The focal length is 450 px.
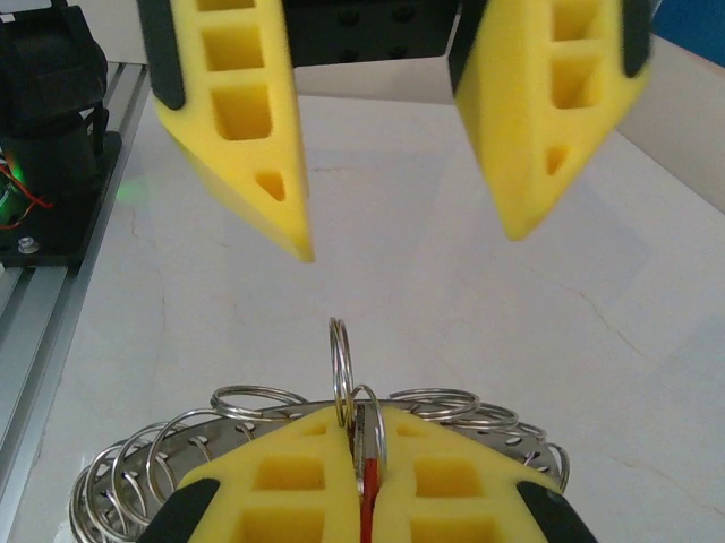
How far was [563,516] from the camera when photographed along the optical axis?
0.182ft

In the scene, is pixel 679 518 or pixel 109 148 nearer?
pixel 679 518

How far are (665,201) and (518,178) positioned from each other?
1.929ft

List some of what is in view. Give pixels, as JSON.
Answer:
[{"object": "keyring", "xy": [261, 410]}, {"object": "thin red strip", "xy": [368, 494]}]

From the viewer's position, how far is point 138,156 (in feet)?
1.484

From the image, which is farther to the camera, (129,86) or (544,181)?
(129,86)

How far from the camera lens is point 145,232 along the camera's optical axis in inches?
14.57

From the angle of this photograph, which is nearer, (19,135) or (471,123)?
(471,123)

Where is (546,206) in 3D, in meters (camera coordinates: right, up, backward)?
(0.038, 0.013, -0.090)

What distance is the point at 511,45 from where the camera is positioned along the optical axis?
9.4 centimetres

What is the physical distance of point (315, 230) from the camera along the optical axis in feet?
1.338

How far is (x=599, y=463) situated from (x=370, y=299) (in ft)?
0.626

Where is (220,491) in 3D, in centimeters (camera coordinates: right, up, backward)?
(-1.9, -3.0, -6.0)

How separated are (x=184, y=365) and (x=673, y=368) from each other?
1.213 feet

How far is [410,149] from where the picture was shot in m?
0.552

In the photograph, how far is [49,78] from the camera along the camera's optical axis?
30.2 centimetres

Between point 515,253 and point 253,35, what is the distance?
38.7cm

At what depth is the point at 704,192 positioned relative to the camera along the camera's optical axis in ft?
2.030
